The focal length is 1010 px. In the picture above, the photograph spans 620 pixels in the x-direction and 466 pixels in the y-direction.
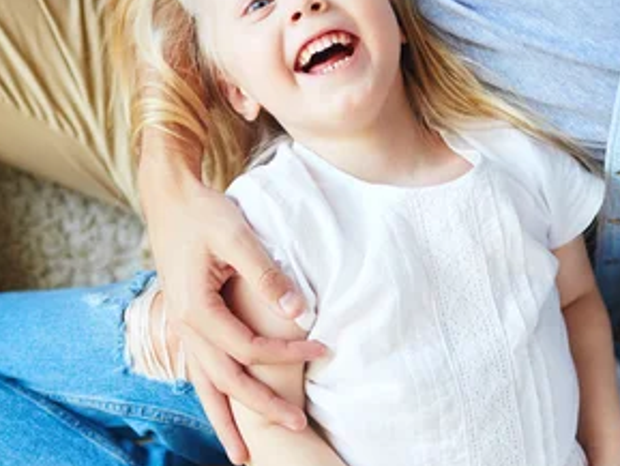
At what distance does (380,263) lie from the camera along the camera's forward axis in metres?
0.75

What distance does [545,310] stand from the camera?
81 cm

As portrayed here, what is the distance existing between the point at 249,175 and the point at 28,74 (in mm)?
386

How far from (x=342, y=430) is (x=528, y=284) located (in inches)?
7.4

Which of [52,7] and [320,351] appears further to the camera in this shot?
[52,7]

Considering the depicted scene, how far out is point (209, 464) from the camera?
1.06 m

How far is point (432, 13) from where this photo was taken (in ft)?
2.80

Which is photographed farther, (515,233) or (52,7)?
(52,7)

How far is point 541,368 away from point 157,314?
1.22 feet

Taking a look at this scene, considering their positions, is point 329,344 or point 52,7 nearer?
point 329,344

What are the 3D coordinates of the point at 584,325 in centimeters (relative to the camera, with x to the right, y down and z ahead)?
(25, 8, 89)

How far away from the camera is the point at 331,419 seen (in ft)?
2.58

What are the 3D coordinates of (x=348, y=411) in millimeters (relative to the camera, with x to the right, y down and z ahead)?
(30, 137, 770)

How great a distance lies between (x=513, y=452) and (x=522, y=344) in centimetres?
8

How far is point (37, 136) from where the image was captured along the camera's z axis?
1115 millimetres

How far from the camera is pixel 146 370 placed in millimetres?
965

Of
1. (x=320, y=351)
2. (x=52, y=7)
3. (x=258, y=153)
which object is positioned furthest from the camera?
(x=52, y=7)

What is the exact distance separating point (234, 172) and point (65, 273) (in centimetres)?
42

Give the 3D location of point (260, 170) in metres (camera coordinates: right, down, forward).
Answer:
(-0.04, -0.05, 0.80)

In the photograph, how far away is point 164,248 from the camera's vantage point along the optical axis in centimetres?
83

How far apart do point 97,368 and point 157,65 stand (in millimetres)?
302

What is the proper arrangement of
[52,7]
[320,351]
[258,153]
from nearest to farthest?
1. [320,351]
2. [258,153]
3. [52,7]

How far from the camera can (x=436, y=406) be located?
760 millimetres
